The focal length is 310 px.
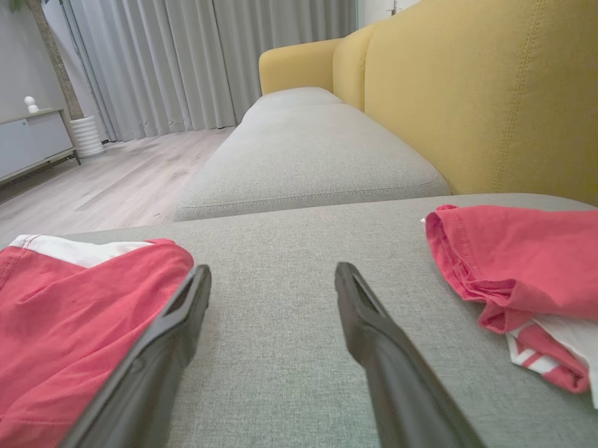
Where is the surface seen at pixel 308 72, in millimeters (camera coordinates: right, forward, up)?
(64, 2511, 1182)

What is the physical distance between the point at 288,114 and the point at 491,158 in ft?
2.753

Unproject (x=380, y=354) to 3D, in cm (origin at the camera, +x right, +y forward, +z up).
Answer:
(2.0, 7.4, -3.1)

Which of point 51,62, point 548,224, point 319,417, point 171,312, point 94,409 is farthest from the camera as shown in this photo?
point 51,62

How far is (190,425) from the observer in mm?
157

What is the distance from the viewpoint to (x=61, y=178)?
2242 millimetres

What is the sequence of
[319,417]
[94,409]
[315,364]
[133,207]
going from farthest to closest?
[133,207] > [315,364] > [319,417] > [94,409]

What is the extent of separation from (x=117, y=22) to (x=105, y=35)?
181 millimetres

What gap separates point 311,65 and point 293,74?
0.149m

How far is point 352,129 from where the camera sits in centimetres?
87.4

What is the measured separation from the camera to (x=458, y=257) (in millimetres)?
238

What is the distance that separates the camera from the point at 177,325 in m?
0.076

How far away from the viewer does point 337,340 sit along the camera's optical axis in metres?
0.204

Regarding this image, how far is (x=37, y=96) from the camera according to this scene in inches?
97.25

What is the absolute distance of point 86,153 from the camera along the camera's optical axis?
2.792 metres

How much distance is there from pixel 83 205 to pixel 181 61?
7.321 feet

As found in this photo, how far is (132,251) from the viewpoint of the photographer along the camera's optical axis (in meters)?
0.206

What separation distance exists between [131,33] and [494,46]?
12.078 feet

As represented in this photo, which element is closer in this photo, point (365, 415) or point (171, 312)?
point (171, 312)

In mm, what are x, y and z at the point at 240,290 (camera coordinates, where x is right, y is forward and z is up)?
(-49, 253, -57)

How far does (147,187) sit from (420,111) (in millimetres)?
1586

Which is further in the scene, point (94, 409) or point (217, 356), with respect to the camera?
point (217, 356)

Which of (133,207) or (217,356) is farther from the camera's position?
(133,207)
